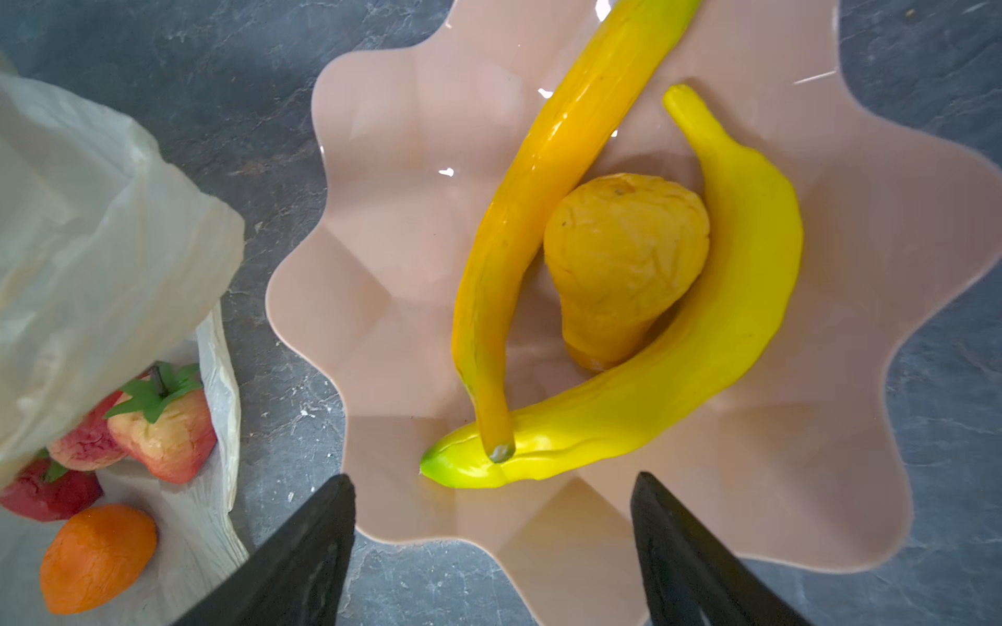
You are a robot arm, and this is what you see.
A grasp on the lumpy yellow fruit at pixel (628, 229) requires a jaw opening of about 5.6 centimeters.
